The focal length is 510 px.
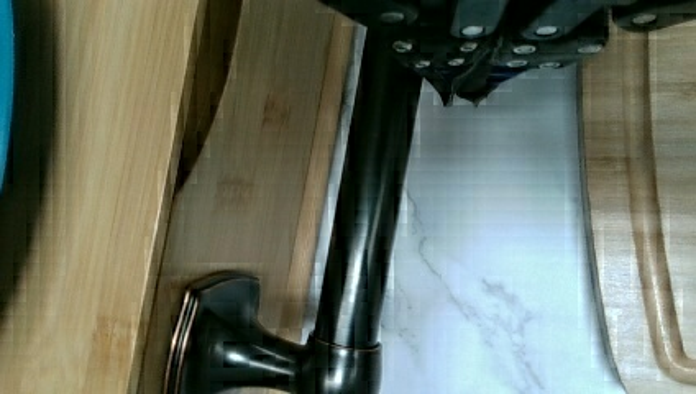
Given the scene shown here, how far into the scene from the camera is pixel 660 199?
0.199 meters

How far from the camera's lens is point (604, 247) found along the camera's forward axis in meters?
0.204

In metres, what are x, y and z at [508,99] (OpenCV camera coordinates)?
(0.067, -0.040, 0.222)

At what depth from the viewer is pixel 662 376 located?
0.643 ft

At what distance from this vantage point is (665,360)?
0.642 feet

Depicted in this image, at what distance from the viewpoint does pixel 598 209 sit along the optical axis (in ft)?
0.674

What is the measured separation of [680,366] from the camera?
0.194 m

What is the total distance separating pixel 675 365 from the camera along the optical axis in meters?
0.195

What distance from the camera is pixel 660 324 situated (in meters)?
0.197

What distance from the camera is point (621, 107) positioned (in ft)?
0.672

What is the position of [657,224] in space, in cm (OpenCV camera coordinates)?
(11.8, 1.3, 19.9)
